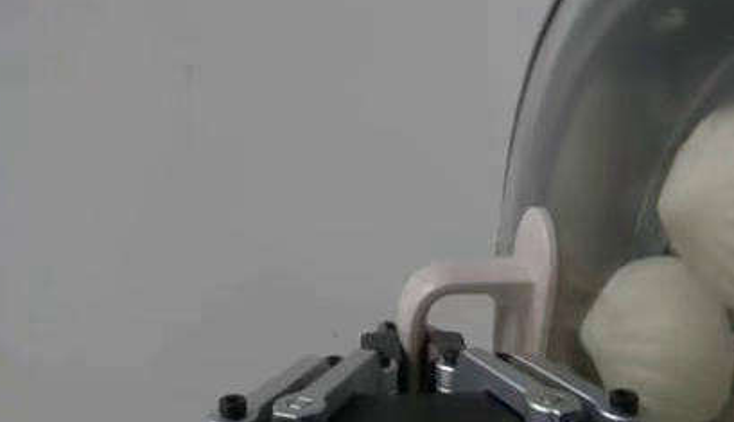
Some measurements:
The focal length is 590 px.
### Guess how far the surface at (x=106, y=291) is from the lens. Give it in metres. No need to be exact.
about 0.53 m

### Guess how far the surface at (x=318, y=352) is from the lens. Give it in metres. No need to be exact.
about 0.54 m

### Guess how far the surface at (x=370, y=29) is from the lens. Give it in metres. No need to be exact.
about 0.51 m

### Guess how far the surface at (x=173, y=395) is from the lens. Give it in metres. No need to be exact.
about 0.55 m

### Guess how far the surface at (x=266, y=36) is from the lens. Give it in metres. No need to be exact.
about 0.51 m

### Guess how far the surface at (x=505, y=406) is from the lens. Give it in metres. No need to be exact.
about 0.17 m

### Range to the surface at (x=207, y=212)? Give it in metres. No need to be exact.
about 0.53 m

### Measure how far the surface at (x=505, y=406) and the surface at (x=266, y=36) are from each other. Give it in metres. No need to be exact.
about 0.41 m

